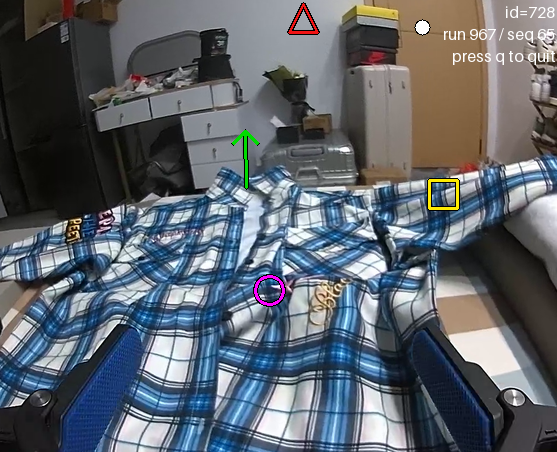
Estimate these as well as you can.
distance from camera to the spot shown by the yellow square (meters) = 0.43
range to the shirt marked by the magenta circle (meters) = 0.32
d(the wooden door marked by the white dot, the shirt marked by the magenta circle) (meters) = 2.25
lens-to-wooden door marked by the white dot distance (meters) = 1.76
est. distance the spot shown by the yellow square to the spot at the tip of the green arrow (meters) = 1.63
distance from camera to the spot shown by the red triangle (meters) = 1.83
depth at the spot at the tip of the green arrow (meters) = 1.91
